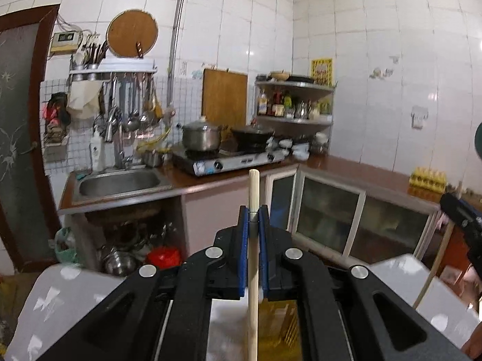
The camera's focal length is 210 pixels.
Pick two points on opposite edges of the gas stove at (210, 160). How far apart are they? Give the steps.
True size ≈ 71.5 cm
Edges: (172, 159), (277, 162)
Size in the image = √((277 − 172)² + (162 − 159)²) = 105 px
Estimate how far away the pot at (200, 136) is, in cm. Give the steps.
True size ≈ 24.3 cm
Edges: (182, 129), (220, 138)
Size in the image = √((220 − 182)² + (138 − 129)²) = 39 px
Distance = focal length × true size ÷ size in the image = 210 × 24.3 ÷ 39 = 130.8 cm
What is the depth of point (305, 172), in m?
1.535
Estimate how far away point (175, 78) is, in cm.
137.5
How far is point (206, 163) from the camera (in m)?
1.134
